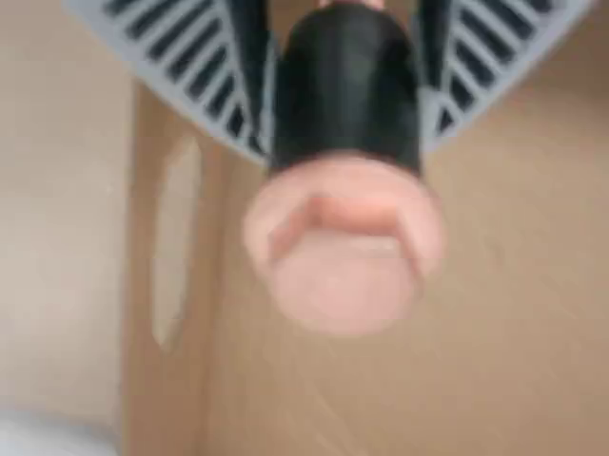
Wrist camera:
point (224, 303) depth estimate (millimeters) = 201
point (209, 383) vs point (188, 185) closest = point (209, 383)
point (211, 378) depth value (millimeters) = 197
3D dist point (209, 383) to point (211, 378) (millimeters) = 2
point (498, 47) to point (177, 242) dist (millimeters) = 175
point (177, 242) camera depth (millimeters) = 219
